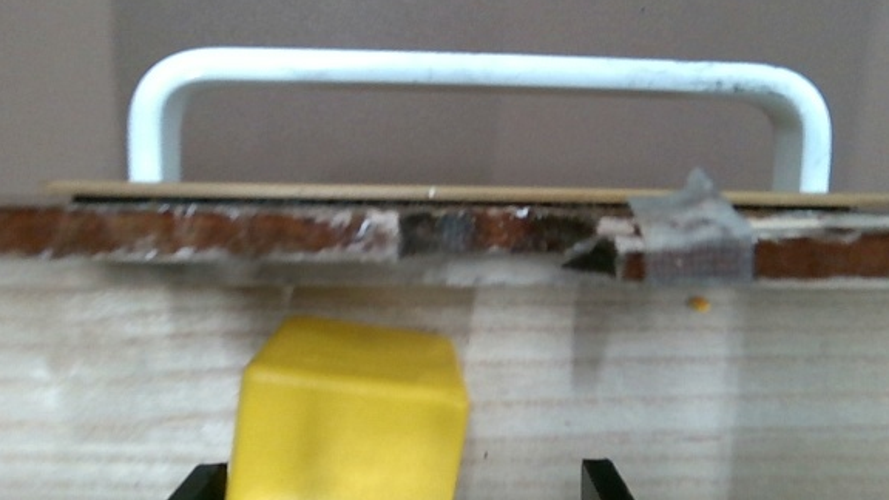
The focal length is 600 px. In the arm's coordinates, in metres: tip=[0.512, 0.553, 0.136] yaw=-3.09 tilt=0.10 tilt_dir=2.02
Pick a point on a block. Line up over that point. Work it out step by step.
Block: pixel (346, 452)
Where the gripper would land: (405, 472)
Error right in the picture ≈ -0.012 m
Error up in the picture ≈ 0.024 m
Picture right, in the arm's axes = (cos(yaw), sin(yaw)) = (cos(-3.09), sin(-3.09)) = (-0.999, -0.052)
Picture up, in the arm's axes = (-sin(yaw), cos(yaw)) = (0.052, -0.999)
Move = error right · picture right + error up · picture up = -0.012 · (-0.999, -0.052) + 0.024 · (0.052, -0.999) = (0.013, -0.023) m
Goal = tip + move = (0.512, 0.553) + (0.013, -0.023) = (0.525, 0.530) m
Distance to move = √(0.013² + (-0.023)²) = 0.026 m
Lined up before the move (within 0.02 m)? 0.026 ≥ 0.02, so no
